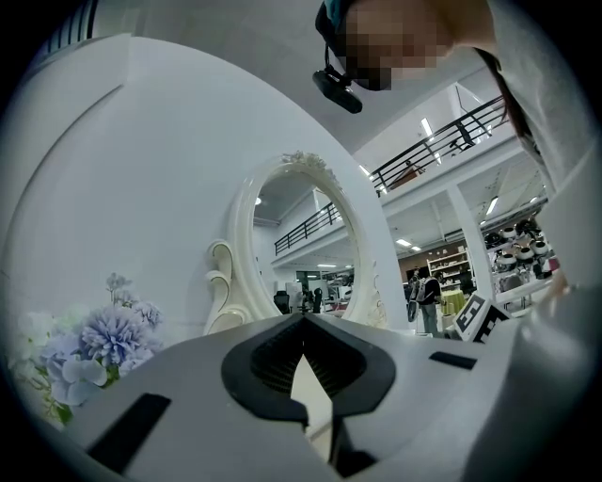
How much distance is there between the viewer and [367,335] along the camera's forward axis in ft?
0.218

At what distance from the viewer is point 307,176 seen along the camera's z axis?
0.544 m

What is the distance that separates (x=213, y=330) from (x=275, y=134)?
0.695m

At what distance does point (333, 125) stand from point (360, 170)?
10.875 feet

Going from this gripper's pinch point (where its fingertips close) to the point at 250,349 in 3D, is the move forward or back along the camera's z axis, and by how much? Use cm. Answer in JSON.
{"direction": "back", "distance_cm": 5.5}

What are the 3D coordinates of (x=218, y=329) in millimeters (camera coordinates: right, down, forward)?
(-149, 157, 212)

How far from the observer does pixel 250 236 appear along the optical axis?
30.6 cm

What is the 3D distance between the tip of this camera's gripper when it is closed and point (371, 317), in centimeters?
50.0

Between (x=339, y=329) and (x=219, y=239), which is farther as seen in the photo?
(x=219, y=239)

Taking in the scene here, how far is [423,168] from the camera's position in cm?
240.8

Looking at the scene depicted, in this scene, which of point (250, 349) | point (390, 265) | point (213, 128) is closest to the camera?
point (250, 349)

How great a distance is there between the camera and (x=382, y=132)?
312.8 cm

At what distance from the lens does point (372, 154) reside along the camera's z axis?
12.265 feet

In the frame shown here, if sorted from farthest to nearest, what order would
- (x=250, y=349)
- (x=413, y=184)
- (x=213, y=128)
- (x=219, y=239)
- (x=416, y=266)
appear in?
1. (x=416, y=266)
2. (x=413, y=184)
3. (x=213, y=128)
4. (x=219, y=239)
5. (x=250, y=349)

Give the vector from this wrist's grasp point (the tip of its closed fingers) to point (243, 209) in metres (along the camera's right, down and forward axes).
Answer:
(-0.144, -0.133, 0.205)

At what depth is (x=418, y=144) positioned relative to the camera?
7.520 feet

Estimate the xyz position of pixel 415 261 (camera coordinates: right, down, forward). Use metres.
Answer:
(5.219, 0.824, 5.462)

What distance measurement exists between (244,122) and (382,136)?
15.160ft

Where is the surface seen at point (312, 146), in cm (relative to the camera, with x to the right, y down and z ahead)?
(6.3, -52.8, 68.4)

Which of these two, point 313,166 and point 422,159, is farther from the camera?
point 422,159

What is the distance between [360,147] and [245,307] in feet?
16.357

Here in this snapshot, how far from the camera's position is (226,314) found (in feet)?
0.743

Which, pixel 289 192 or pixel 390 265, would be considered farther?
pixel 390 265

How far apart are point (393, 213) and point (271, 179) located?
3018 millimetres

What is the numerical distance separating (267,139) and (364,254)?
612mm

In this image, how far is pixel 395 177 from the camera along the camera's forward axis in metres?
2.818

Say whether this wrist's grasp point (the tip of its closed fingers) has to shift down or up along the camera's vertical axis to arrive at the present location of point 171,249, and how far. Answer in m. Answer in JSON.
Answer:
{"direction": "up", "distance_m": 0.042}
